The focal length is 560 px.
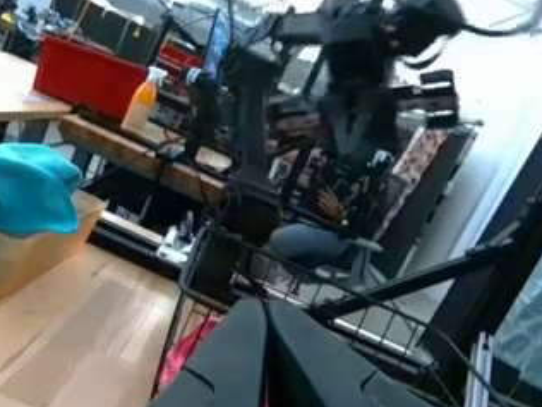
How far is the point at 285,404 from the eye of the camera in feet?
0.283

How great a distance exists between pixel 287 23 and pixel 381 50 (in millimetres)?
300

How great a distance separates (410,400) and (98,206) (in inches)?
26.36

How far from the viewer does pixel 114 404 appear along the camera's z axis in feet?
1.392

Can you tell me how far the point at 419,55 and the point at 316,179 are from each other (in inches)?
56.03

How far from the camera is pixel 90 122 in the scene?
5.966ft

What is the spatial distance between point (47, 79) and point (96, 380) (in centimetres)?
180.9

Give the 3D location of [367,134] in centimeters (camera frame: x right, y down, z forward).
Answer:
(8.8, -6.3, 53.1)

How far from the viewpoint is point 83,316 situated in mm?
536

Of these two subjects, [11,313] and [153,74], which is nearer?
[11,313]

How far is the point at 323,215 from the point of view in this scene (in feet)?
6.522

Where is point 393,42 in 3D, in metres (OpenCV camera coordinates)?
(0.120, -0.159, 0.573)

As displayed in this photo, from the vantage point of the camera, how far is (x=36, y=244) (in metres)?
0.510

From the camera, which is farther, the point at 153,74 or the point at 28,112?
the point at 153,74

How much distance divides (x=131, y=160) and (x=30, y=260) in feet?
4.108

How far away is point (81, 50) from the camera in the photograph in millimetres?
1994

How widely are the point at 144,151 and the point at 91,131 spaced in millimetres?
177

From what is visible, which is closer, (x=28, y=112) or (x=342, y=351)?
(x=342, y=351)

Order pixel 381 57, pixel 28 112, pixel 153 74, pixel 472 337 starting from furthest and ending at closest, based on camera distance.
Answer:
pixel 153 74 → pixel 28 112 → pixel 472 337 → pixel 381 57

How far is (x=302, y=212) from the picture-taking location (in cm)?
198.0

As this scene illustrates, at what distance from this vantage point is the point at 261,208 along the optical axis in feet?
2.375

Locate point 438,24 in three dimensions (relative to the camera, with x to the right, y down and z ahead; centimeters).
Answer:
(16.2, -17.4, 56.9)

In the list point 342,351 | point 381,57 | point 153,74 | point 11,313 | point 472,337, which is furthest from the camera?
point 153,74
